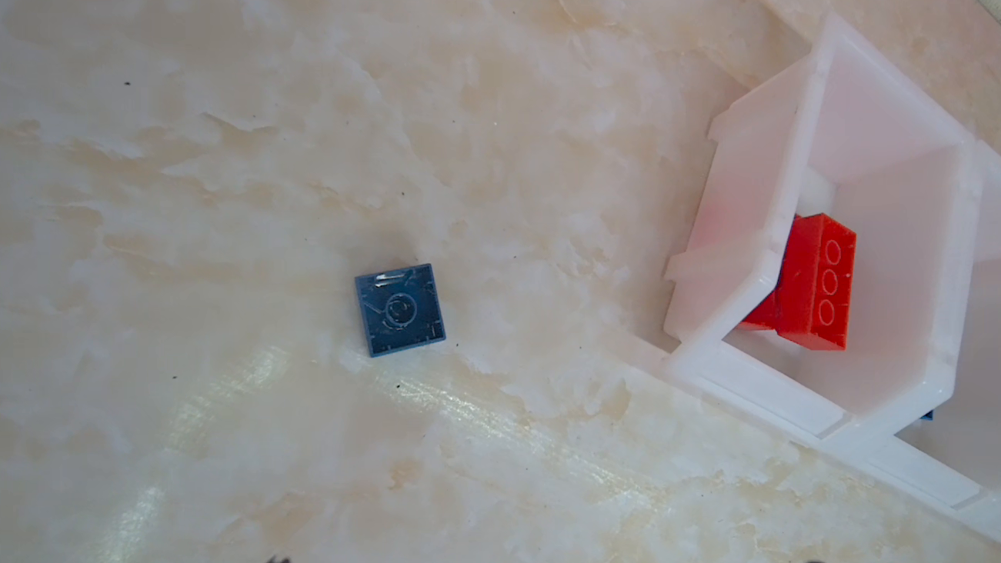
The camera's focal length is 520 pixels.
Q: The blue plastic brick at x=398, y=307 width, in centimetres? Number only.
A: 3.1
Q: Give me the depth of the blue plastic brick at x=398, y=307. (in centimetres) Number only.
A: 22.0
